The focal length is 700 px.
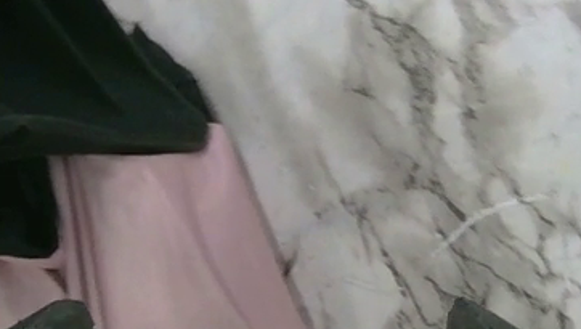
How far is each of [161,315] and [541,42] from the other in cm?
14.5

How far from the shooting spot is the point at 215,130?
0.234 meters

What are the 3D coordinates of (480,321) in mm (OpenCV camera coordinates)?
(34, 28, 121)

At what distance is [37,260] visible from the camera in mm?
180

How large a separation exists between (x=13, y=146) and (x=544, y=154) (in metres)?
0.155

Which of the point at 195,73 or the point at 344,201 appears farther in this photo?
the point at 195,73

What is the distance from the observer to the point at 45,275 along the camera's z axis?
0.192 m

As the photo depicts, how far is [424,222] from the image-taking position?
226mm

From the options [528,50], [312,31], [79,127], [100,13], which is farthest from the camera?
[312,31]

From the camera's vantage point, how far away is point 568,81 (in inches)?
8.69

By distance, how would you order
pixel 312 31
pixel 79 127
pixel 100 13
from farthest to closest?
1. pixel 312 31
2. pixel 100 13
3. pixel 79 127

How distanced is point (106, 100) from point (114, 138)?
0.014 meters

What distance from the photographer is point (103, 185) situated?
192 mm

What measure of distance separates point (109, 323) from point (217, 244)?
38mm

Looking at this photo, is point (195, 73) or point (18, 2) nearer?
point (18, 2)

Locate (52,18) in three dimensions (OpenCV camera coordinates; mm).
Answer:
(-62, -38, 185)

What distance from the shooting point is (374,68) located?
0.240 metres

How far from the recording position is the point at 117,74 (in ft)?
0.683

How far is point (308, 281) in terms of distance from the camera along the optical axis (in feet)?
0.765

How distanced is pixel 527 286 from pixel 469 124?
0.055m

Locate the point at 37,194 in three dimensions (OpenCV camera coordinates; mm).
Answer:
(-69, 9, 190)

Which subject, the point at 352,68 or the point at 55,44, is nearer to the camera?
the point at 55,44

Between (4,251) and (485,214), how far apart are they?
0.467 feet
